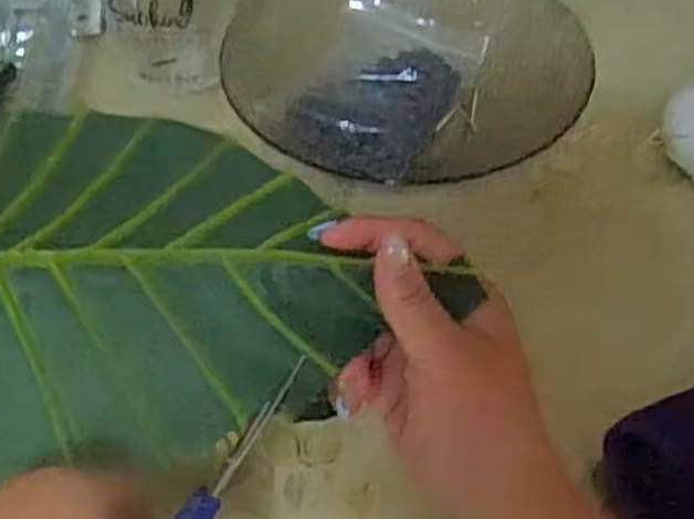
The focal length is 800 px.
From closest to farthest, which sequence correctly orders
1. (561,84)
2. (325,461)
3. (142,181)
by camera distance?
1. (142,181)
2. (325,461)
3. (561,84)

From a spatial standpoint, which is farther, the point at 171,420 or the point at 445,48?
the point at 445,48

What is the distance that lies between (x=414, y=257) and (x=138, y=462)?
4.95 inches

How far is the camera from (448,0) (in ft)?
1.749

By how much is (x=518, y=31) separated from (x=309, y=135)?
6.08 inches

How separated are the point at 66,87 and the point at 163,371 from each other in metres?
0.284

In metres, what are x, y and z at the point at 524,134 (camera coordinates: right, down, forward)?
(0.106, -0.075, 0.479)

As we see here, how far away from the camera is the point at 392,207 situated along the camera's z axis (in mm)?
461

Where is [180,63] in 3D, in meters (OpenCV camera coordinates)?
(-0.105, -0.124, 0.505)

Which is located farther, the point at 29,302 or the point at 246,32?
the point at 246,32

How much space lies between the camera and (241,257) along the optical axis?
0.296m

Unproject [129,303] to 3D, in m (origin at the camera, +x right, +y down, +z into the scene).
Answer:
(-0.080, 0.016, 0.294)

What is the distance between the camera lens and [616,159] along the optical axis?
1.621 feet

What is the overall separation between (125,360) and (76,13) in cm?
36.1

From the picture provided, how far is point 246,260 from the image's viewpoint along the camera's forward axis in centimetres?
29.7

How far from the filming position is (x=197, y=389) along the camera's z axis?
29.4 cm

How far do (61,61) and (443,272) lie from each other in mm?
331

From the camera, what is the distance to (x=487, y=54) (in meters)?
0.519

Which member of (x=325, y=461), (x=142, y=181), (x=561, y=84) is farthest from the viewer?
(x=561, y=84)

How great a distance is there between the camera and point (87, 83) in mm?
529

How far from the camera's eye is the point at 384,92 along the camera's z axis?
1.608 ft

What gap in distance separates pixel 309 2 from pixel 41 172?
259 mm

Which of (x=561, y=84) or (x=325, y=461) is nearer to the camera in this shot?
(x=325, y=461)
